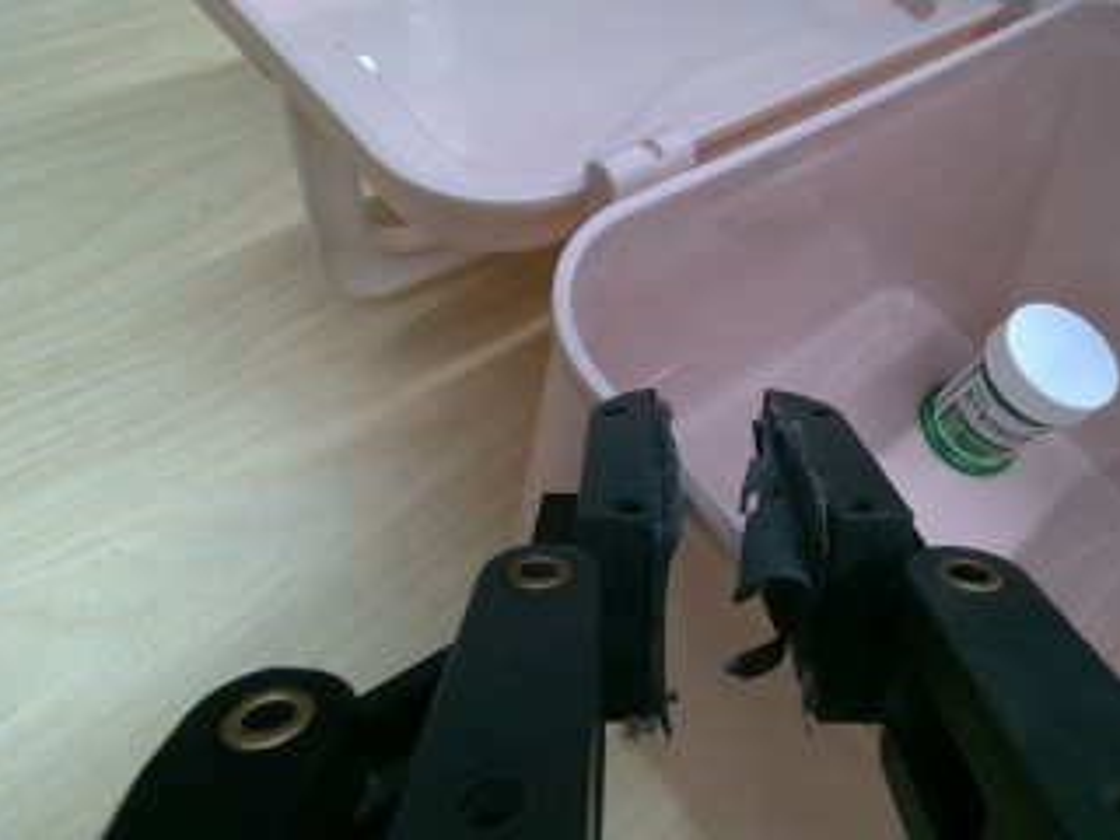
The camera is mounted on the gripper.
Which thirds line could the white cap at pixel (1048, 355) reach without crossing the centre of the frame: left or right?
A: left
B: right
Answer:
B
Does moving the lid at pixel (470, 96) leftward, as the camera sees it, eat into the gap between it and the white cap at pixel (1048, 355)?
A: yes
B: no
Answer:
B
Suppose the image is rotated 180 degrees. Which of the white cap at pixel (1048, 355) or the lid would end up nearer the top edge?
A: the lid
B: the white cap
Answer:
B
